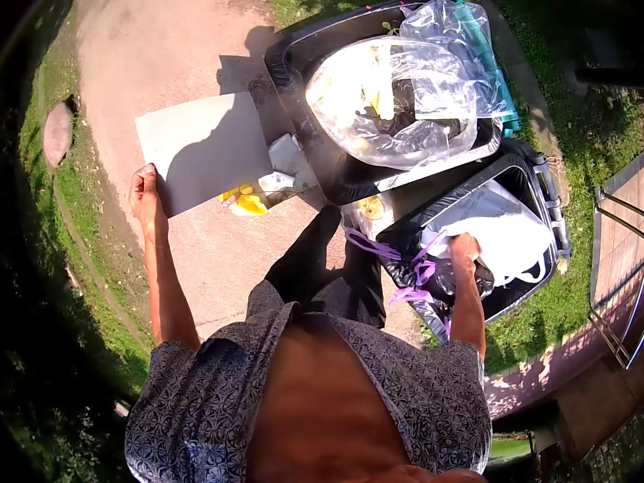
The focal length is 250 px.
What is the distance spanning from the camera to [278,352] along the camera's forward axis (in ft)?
0.940

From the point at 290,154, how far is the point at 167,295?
109.2 centimetres

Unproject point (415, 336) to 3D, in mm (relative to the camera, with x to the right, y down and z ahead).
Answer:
(715, 743, 1724)

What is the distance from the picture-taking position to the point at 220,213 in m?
1.537

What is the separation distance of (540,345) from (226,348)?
277.9 centimetres

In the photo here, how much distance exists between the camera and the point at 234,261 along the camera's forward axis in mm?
1659

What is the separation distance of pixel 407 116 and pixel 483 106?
0.200 meters

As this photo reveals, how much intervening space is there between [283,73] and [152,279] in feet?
1.764

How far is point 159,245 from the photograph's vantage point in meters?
0.391

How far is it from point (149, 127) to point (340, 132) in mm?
437

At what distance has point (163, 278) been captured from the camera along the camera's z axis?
38.5 cm

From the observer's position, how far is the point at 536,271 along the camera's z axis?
481 millimetres

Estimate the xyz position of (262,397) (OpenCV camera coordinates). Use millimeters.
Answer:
(-59, 149, 199)

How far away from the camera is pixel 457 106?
1.537 feet

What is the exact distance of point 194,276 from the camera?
1.828 metres

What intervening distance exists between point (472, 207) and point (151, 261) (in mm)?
715

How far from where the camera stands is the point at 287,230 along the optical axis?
1520mm

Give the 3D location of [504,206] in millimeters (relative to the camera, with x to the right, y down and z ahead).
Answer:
(463, -89, 500)
